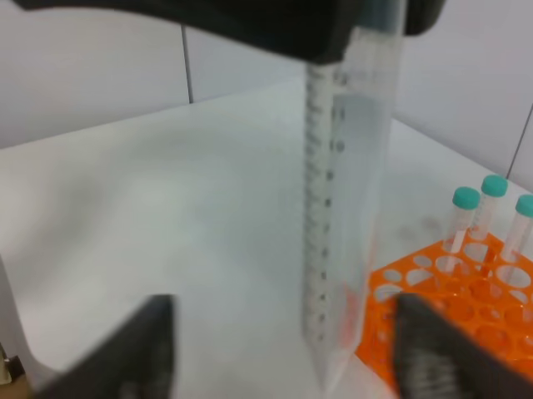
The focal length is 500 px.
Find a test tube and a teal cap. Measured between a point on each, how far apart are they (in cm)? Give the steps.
Test tube: at (495, 184), depth ≈ 45.2 cm
Teal cap: at (465, 197), depth ≈ 43.5 cm
Difference in the image plane ≈ 3.5 cm
Depth difference = 45.2 − 43.5 = 1.7 cm
Distance = √(difference in the image plane² + depth difference²) = √(3.5² + 1.7²) = 3.9 cm
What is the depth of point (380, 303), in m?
0.417
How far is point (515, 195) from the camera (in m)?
0.648
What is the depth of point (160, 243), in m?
0.553
